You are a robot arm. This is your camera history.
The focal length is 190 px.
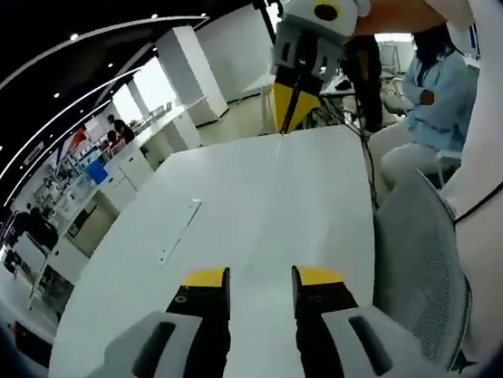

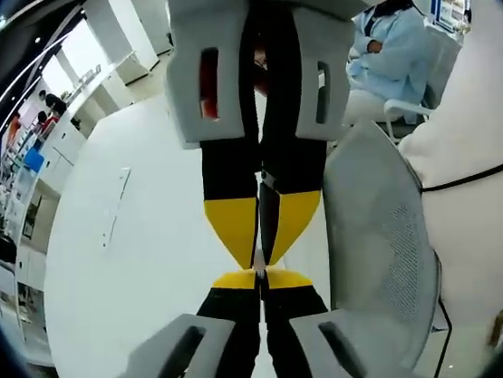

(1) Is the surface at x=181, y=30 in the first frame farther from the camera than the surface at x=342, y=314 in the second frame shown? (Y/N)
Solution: Y
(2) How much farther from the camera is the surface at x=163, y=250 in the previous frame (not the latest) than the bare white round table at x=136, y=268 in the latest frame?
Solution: 200 mm
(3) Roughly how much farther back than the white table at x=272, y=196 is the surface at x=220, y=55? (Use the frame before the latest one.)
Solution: 3337 mm
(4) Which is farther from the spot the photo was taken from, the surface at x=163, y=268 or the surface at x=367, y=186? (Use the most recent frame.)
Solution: the surface at x=163, y=268
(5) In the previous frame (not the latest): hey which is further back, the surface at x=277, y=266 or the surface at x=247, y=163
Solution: the surface at x=247, y=163
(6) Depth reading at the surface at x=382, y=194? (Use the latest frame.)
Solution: 250 mm
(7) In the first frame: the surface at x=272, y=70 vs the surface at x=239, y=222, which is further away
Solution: the surface at x=239, y=222
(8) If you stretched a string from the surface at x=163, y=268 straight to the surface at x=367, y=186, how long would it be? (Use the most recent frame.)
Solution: 442 mm
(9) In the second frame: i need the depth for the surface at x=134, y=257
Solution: 397 mm
